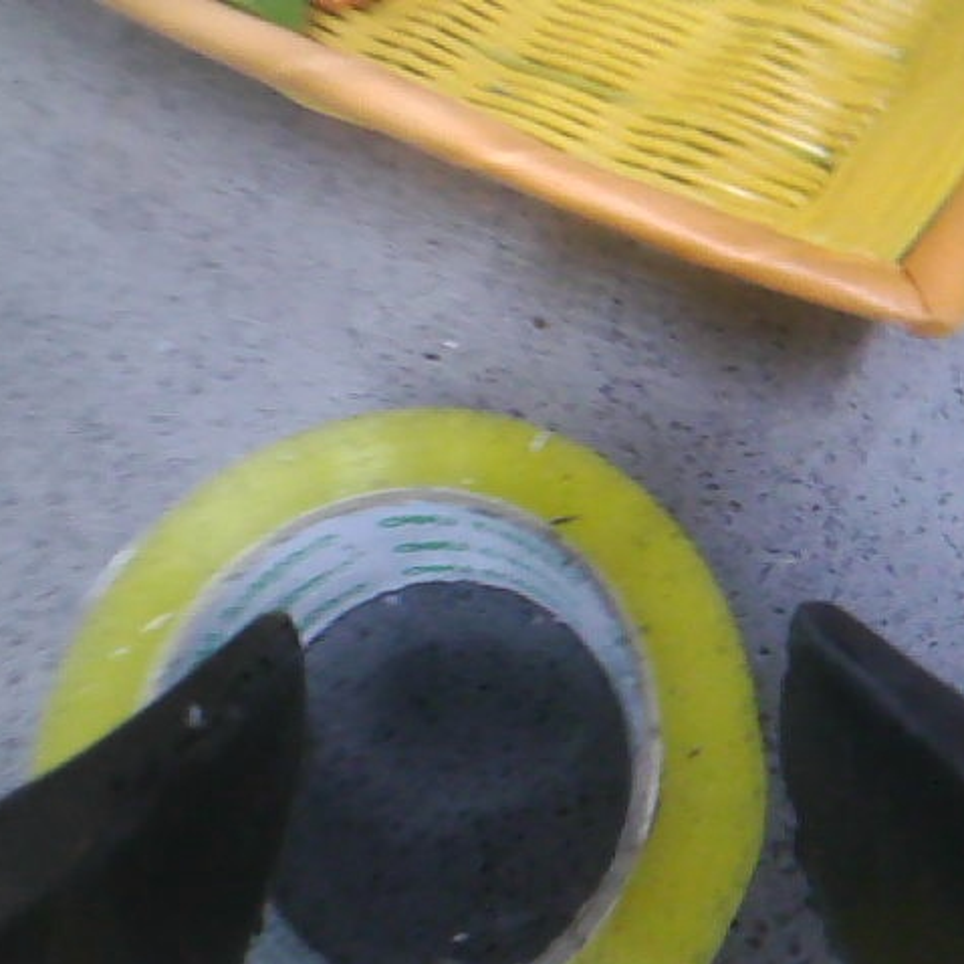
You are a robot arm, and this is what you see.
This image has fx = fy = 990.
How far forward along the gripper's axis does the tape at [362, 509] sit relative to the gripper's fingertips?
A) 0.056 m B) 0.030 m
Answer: A
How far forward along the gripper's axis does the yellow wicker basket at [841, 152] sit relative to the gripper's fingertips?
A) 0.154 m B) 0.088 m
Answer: A
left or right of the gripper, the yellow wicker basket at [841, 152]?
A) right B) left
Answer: A
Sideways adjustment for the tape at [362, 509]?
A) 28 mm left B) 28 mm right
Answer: A
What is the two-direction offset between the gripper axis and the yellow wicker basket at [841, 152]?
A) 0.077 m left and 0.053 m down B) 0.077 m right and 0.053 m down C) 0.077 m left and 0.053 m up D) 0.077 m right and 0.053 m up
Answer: D
